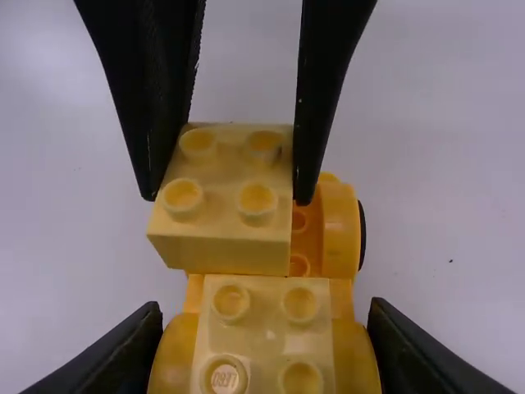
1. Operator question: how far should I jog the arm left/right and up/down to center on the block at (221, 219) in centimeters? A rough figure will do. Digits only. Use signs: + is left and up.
[1, 4]
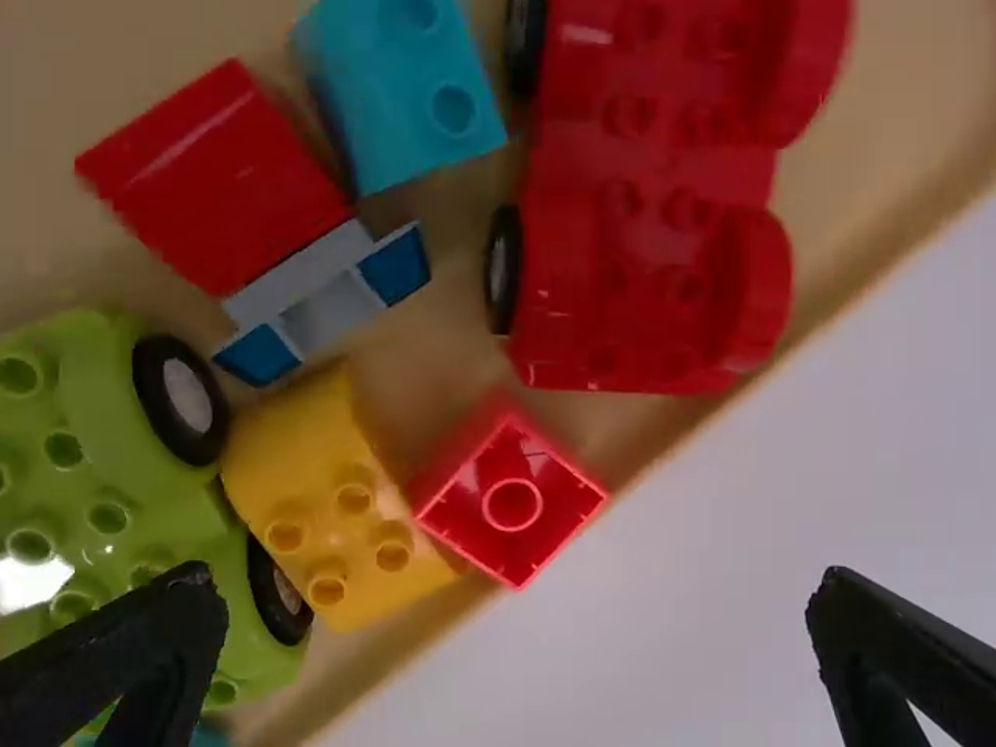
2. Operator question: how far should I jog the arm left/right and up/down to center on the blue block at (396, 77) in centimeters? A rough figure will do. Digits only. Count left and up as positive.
[2, 7]
